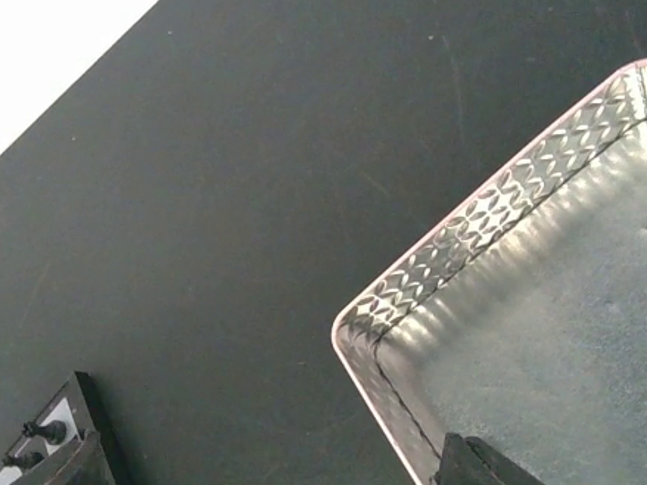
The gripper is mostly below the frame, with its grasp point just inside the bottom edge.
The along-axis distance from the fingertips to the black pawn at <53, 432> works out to 237 millimetres.
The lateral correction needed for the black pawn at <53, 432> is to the left.
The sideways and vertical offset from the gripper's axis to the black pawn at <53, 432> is 148 millimetres to the left and 204 millimetres down.
